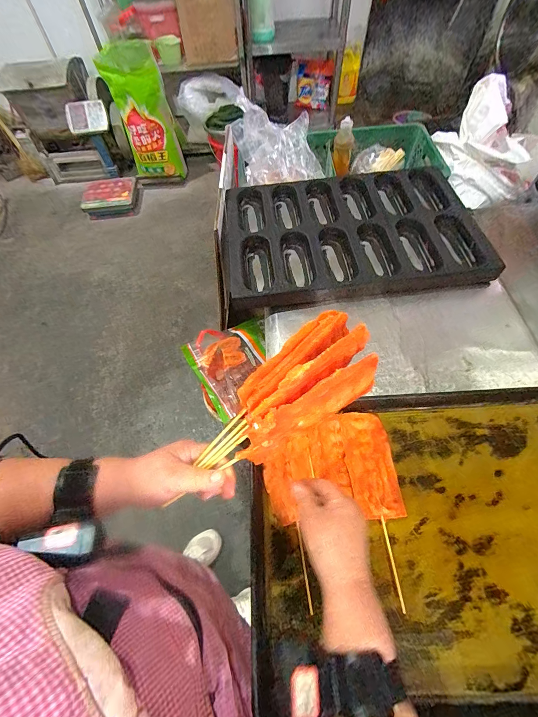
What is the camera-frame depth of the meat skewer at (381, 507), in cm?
48.4
